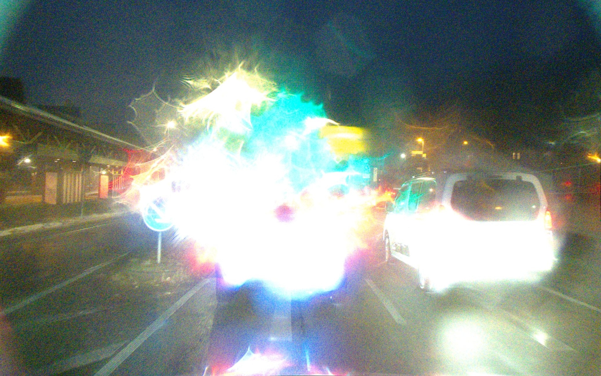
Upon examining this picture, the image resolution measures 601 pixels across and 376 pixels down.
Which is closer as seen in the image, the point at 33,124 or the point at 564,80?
the point at 564,80

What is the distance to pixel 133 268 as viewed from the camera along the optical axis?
28.0 feet

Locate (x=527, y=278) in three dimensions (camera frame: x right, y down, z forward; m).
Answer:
(3.01, 1.21, 6.83)

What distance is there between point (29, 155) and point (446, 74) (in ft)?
59.2

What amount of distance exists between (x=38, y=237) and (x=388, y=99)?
1296 inches

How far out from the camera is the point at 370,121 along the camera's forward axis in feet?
142

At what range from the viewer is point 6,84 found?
25.7 meters

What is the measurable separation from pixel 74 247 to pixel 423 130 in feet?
108

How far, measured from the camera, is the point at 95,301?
6.74 meters

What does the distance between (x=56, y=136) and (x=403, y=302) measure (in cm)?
2916

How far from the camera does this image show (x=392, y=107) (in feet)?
140

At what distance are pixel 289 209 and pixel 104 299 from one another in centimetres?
288

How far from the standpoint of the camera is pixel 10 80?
84.7 ft

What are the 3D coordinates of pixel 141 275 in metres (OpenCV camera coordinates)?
(-2.73, 1.44, 8.42)

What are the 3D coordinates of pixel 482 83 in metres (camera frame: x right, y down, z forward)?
(2.40, -1.31, 6.86)

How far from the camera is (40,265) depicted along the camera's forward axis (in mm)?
9831

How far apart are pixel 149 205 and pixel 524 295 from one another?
612cm

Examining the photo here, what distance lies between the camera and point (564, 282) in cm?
687

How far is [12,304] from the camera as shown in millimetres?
6634

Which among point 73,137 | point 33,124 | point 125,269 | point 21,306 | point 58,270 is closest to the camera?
point 21,306

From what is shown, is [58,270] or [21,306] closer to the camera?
[21,306]

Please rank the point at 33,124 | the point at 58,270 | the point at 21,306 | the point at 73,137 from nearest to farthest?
the point at 21,306
the point at 58,270
the point at 33,124
the point at 73,137

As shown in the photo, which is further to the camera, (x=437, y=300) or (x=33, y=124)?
(x=33, y=124)
